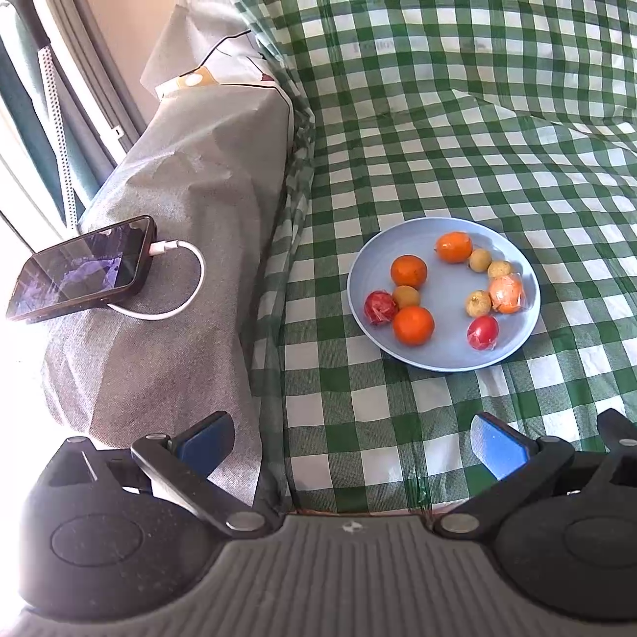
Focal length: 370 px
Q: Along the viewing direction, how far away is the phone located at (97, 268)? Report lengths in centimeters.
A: 22.5 centimeters
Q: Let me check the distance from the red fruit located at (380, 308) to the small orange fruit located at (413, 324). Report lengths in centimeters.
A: 3.5 centimeters
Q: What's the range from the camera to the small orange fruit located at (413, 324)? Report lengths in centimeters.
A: 33.1 centimeters
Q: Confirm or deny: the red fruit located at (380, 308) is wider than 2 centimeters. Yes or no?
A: Yes
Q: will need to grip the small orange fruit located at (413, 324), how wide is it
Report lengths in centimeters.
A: 3.9 centimeters
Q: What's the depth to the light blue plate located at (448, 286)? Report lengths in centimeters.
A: 37.8 centimeters
